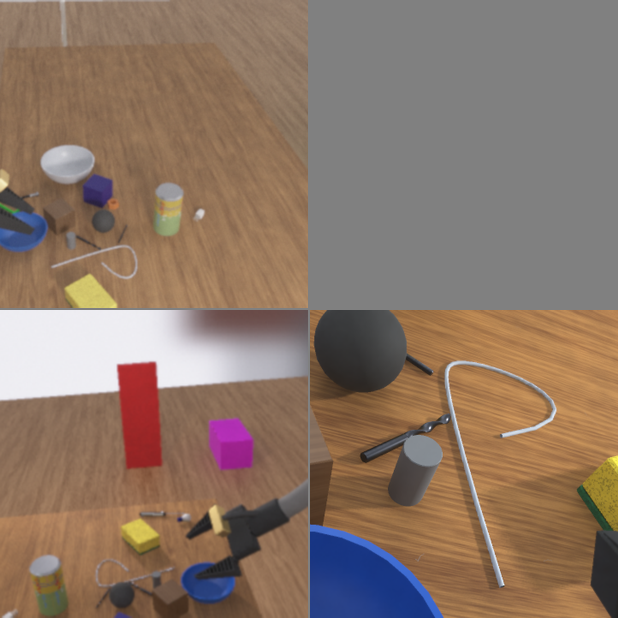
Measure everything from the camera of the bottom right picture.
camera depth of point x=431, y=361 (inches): 12
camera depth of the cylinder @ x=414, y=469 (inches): 7
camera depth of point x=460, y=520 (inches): 9
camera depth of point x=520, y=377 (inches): 13
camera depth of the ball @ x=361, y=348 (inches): 8
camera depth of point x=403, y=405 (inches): 10
